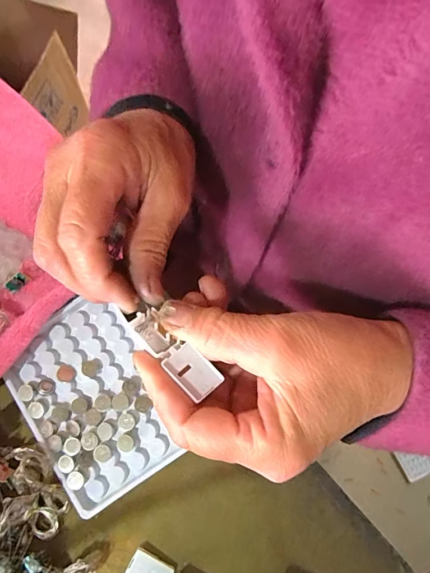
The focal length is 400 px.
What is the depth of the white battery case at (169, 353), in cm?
20.4
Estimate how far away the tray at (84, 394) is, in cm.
27.1
